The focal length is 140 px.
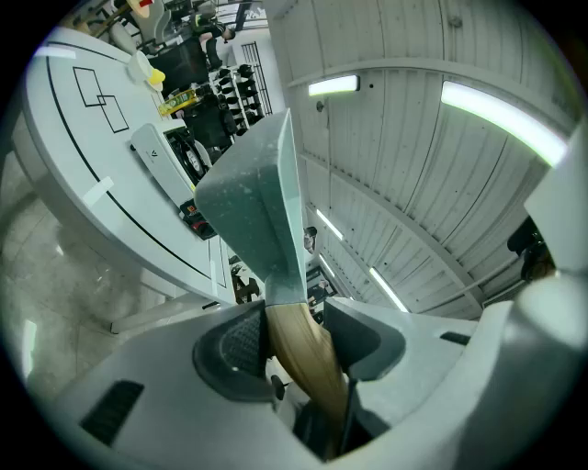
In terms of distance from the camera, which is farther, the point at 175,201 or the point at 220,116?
the point at 220,116

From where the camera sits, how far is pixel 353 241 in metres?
3.584

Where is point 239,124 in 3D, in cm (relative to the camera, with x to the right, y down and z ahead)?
(-109.1, -213.1, 218.9)

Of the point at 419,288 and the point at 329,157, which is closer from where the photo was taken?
the point at 419,288

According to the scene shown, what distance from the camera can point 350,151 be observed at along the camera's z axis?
2212 mm

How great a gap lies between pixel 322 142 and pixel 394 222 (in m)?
2.314

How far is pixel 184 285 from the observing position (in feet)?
0.817

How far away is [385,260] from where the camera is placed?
261.7cm

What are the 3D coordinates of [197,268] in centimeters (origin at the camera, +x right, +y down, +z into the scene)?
(-25.0, 9.0, 30.5)

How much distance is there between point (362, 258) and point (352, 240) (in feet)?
1.784

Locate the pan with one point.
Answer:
(255, 207)

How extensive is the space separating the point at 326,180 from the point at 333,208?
0.831 m

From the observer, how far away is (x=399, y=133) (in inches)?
49.48

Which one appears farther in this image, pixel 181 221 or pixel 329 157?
pixel 329 157

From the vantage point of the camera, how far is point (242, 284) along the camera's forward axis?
137.5 cm

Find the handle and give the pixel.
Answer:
(296, 342)

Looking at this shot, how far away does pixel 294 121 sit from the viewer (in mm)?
3089

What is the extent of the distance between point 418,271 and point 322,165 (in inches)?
116.85

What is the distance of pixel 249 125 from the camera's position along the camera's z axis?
2.351 meters
